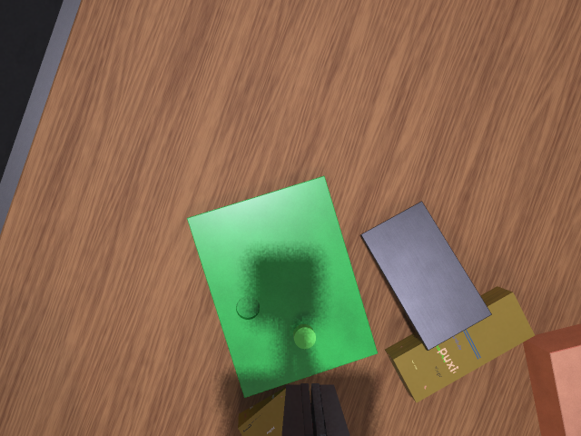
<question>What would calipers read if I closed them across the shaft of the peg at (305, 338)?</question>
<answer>About 1.6 centimeters</answer>
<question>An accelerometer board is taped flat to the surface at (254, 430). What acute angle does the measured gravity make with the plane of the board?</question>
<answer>About 62°</answer>
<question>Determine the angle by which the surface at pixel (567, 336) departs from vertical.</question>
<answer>About 0°</answer>
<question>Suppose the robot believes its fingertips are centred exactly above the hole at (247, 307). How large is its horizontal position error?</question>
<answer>About 3.3 centimeters</answer>
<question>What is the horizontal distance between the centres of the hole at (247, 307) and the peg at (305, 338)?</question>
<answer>About 4.7 centimeters</answer>
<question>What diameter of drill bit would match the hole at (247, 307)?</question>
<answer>About 1.8 centimeters</answer>
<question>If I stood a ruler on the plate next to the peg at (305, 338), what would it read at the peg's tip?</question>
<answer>About 1.0 centimeters</answer>
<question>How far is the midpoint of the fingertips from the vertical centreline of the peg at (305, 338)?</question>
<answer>About 5.3 centimeters</answer>
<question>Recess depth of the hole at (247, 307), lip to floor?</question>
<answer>About 0.6 centimeters</answer>
